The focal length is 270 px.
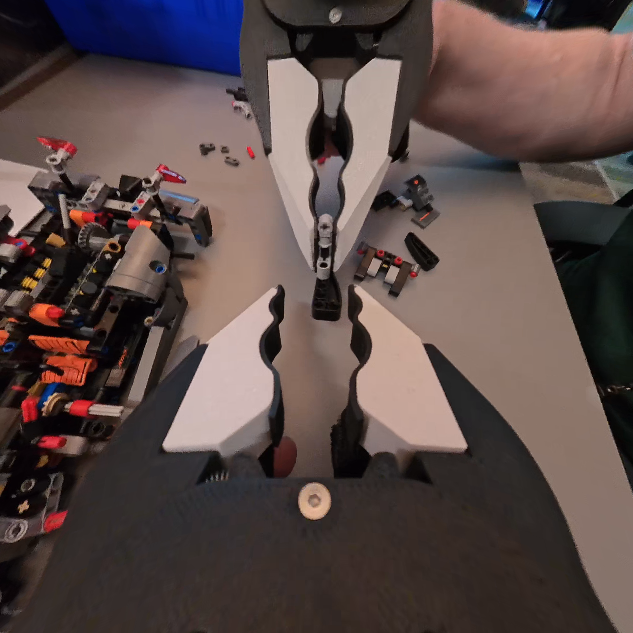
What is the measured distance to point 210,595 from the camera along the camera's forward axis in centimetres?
3.9

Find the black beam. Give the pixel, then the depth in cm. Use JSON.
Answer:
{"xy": [325, 301], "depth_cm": 14.0}

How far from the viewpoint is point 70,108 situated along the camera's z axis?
0.947 feet

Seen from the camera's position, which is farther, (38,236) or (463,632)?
(38,236)

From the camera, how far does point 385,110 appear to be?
0.426ft

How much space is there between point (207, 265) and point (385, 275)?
0.150m

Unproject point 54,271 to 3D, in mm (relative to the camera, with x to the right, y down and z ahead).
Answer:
(-152, -26, 154)

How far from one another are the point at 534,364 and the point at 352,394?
0.684 ft

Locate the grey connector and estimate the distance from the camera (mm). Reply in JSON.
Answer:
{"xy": [323, 269], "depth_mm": 146}

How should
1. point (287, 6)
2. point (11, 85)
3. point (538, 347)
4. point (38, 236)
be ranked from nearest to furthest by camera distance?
point (287, 6), point (38, 236), point (538, 347), point (11, 85)

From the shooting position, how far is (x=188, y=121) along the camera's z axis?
304mm

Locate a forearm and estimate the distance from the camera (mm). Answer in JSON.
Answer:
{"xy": [530, 96], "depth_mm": 220}

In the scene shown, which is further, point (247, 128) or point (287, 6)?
point (247, 128)

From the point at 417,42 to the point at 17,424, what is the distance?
250 mm

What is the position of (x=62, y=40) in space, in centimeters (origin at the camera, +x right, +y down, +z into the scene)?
(-33.4, -36.3, 34.9)

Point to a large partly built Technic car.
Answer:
(103, 274)

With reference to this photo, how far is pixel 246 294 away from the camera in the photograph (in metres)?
0.207

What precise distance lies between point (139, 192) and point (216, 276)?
90 millimetres

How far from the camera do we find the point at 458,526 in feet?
0.151

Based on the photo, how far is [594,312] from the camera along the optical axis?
0.789ft

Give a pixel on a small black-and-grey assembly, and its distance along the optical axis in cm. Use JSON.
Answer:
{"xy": [387, 270], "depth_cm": 22.4}

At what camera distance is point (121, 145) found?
0.889 feet
